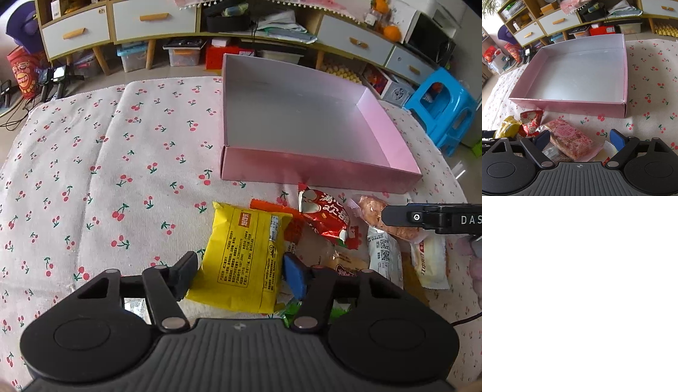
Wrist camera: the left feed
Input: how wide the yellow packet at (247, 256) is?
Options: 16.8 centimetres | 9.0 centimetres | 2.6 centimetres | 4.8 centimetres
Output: 4.8 centimetres
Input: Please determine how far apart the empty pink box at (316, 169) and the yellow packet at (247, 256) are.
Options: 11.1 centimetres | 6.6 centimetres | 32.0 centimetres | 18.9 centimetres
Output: 11.1 centimetres
